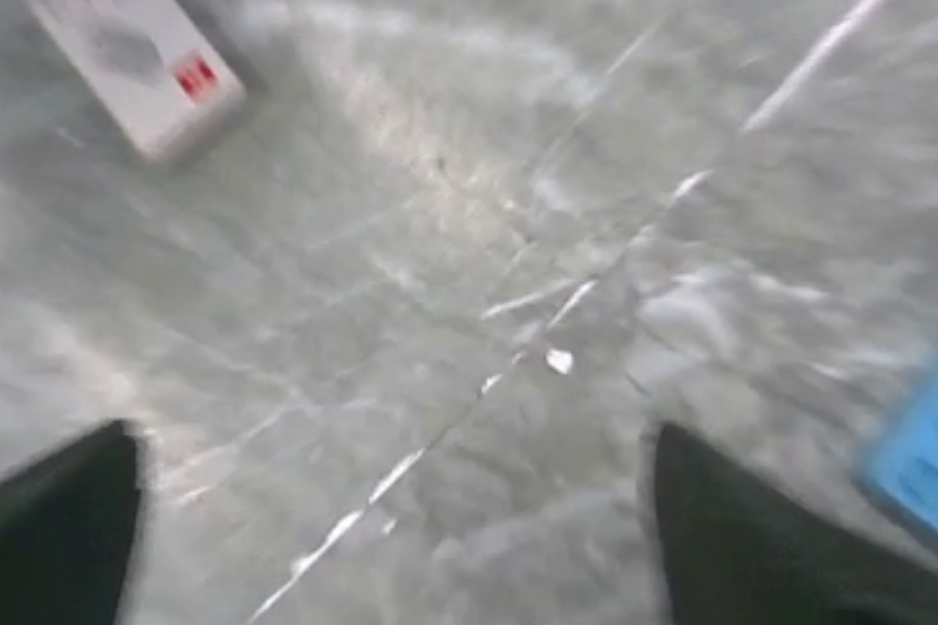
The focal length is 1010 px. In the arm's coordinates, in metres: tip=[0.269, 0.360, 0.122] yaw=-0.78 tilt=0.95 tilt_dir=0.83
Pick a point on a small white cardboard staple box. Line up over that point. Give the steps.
Small white cardboard staple box: at (98, 1)
Spot straight below the gripper: (439, 419)
Offset right in the image ≈ -0.090 m
Offset up in the image ≈ 0.109 m
Image right, in the arm's axes = (cos(yaw), sin(yaw)) = (cos(-0.78), sin(-0.78)) = (0.711, -0.703)
Image up, in the arm's axes = (-sin(yaw), cos(yaw)) = (0.703, 0.711)
Move = offset right * image right + offset up * image up = -0.090 * (0.711, -0.703) + 0.109 * (0.703, 0.711) = (0.013, 0.141) m
Goal = tip + move = (0.269, 0.360) + (0.013, 0.141) = (0.282, 0.501) m
Length of the move = sqrt(0.013^2 + 0.141^2) = 0.142 m
Already lined up (within 0.02 m)? 0.142 >= 0.02, so no
